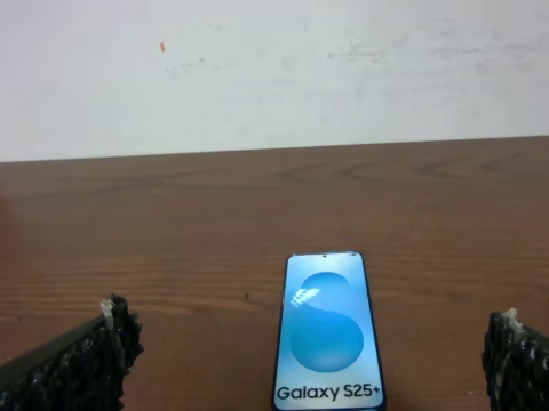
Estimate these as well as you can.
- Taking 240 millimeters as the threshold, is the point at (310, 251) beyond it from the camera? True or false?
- true
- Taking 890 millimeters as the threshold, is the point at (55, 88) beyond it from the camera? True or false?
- false
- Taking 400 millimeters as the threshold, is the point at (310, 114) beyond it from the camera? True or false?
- true
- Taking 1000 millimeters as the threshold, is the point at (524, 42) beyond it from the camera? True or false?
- false
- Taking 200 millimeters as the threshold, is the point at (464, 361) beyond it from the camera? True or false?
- true
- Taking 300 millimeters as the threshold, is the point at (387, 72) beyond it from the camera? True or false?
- true
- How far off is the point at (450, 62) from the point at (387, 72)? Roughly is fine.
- Approximately 94 millimeters.
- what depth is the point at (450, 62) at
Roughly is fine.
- 527 millimeters, roughly.
